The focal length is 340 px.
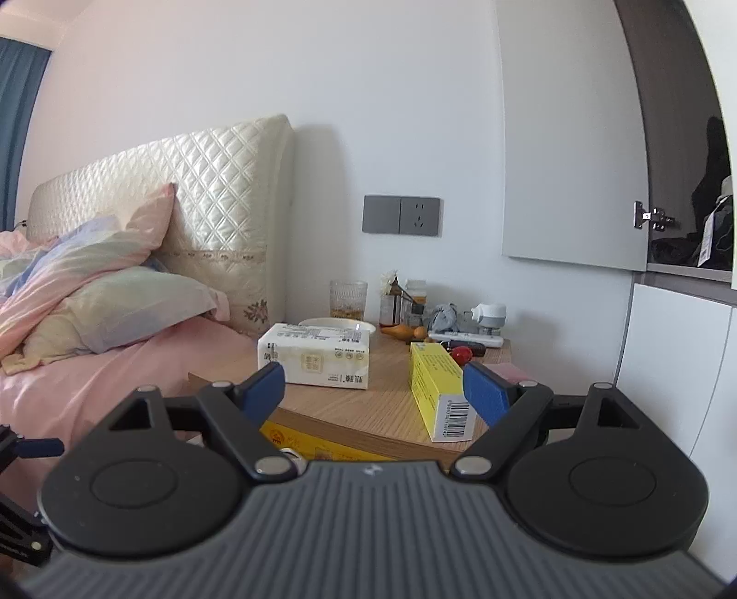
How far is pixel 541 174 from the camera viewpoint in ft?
2.109

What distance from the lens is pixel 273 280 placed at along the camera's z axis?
30.44 inches

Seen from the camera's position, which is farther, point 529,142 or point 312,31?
point 312,31

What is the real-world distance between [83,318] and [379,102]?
2.530ft

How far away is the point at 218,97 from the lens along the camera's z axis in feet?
2.832

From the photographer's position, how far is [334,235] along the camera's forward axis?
31.76 inches

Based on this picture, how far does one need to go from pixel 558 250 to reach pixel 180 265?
88.0 centimetres

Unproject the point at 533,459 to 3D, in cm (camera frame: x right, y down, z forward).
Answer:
(3.1, 3.4, 5.6)

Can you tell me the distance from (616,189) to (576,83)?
26.2 centimetres

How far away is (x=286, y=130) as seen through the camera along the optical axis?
2.466ft

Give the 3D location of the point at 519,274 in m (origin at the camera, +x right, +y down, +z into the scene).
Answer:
(0.317, -0.023, 0.701)

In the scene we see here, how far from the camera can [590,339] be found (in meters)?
0.666

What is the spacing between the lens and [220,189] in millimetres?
726

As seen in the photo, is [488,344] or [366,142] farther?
[366,142]

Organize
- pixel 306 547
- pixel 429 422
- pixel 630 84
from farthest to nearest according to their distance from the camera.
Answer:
pixel 630 84 > pixel 429 422 > pixel 306 547

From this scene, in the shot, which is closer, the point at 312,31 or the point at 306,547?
the point at 306,547

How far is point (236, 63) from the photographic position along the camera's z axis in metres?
0.836

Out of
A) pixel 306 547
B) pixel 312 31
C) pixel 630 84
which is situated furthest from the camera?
pixel 312 31

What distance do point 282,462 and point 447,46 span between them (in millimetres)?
897

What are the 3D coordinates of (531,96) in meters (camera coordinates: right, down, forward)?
(0.350, -0.423, 0.622)

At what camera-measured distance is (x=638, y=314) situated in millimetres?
584

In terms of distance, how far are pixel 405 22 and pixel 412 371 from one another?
837 mm

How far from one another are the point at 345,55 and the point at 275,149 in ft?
1.056
